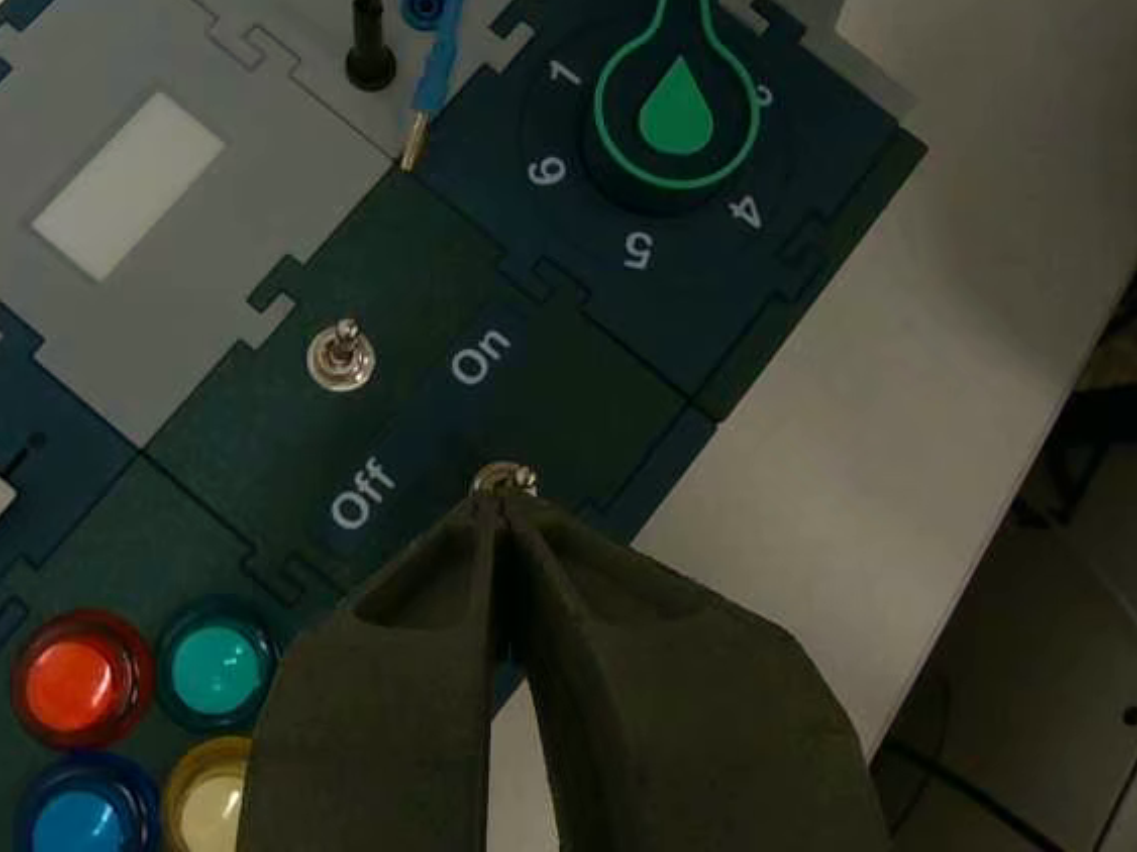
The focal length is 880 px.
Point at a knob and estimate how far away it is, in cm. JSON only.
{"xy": [675, 101], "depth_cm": 21.7}
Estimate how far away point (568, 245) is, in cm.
23.2
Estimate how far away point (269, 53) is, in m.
0.237
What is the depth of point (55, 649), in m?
0.207
